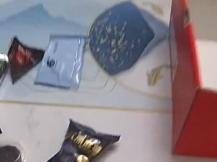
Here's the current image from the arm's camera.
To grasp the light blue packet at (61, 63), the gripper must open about 5 centimetres.
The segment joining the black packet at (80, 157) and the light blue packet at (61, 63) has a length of 15 centimetres.
